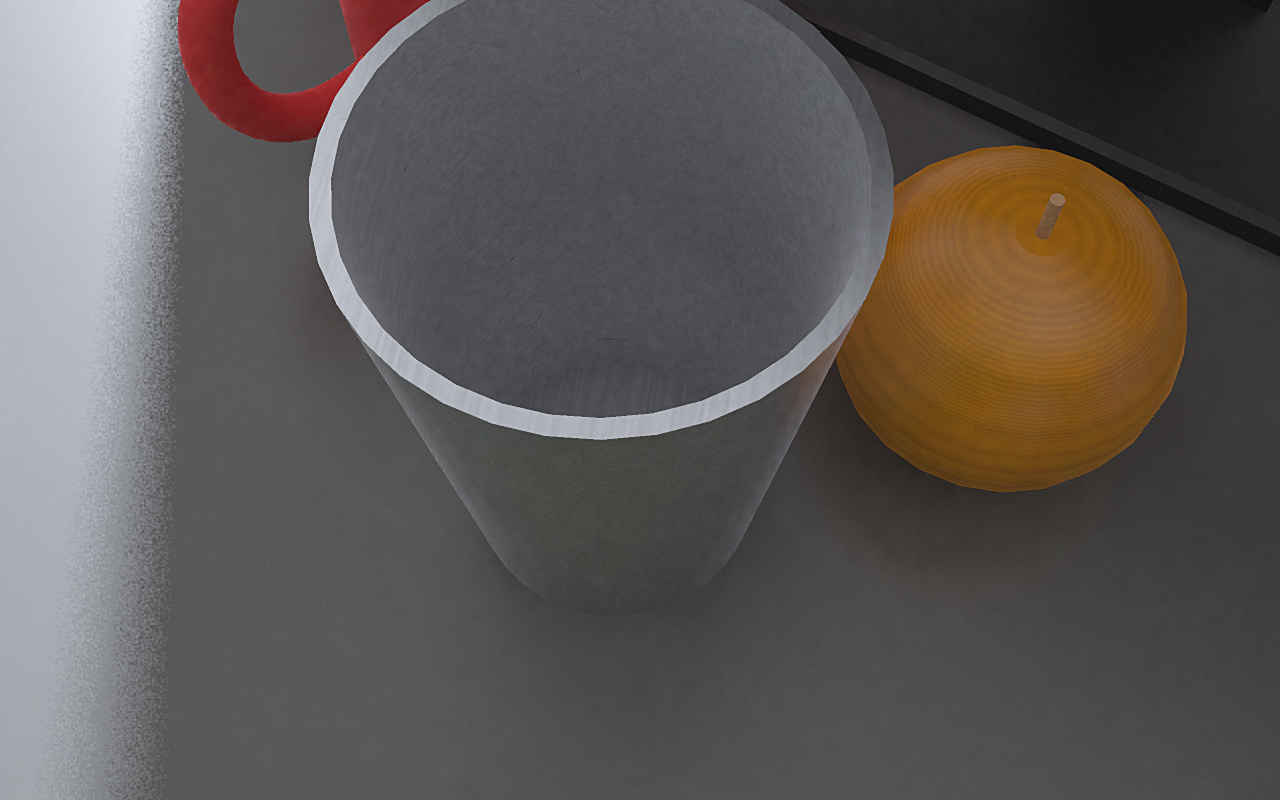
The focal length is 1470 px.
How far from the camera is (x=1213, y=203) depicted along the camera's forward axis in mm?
316

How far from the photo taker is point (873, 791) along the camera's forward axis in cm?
26.9

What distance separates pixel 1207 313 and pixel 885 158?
0.142 metres

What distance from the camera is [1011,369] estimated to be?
0.818 ft

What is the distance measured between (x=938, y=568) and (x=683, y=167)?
0.317 feet

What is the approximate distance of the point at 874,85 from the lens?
34.1 centimetres

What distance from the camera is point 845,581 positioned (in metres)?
0.287

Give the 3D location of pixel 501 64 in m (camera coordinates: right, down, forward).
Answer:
(-0.021, -0.052, 0.229)

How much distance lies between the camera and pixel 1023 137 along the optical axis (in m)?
0.332

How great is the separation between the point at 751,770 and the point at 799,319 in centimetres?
8.6

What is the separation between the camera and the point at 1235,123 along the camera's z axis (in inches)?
12.74

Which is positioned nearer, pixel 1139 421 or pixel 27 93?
pixel 1139 421

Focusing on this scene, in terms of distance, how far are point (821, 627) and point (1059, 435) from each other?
6.0 centimetres

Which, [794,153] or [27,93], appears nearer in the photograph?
[794,153]

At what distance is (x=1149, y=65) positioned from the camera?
1.085ft

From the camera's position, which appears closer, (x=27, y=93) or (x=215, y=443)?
(x=215, y=443)

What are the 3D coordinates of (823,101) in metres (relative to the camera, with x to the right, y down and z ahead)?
(0.027, -0.043, 0.214)
